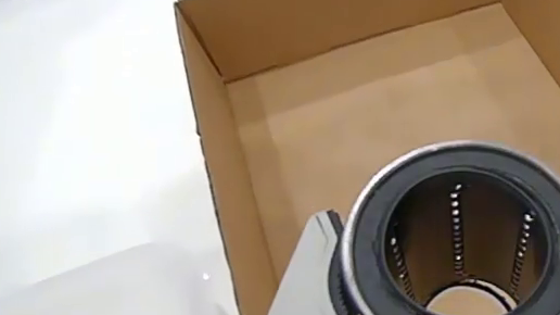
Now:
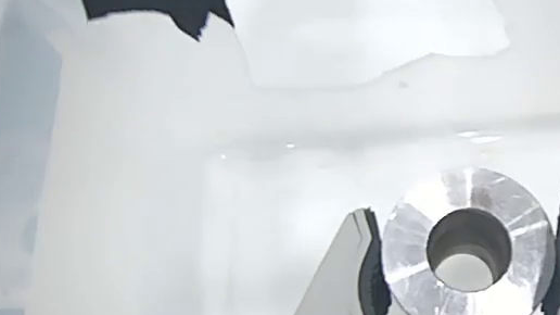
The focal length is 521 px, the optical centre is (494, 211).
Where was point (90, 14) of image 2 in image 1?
out of view
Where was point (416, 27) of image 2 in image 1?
out of view
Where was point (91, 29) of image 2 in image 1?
out of view
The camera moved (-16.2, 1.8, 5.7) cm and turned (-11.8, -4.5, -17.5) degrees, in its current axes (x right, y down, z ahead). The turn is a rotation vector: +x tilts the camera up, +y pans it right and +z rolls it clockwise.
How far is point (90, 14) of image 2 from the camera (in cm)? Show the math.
Match in image 1: out of view, so can't triangulate
Estimated depth ≈ 12.3 cm
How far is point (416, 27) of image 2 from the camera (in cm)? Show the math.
Match in image 1: out of view, so can't triangulate
Estimated depth ≈ 14.6 cm
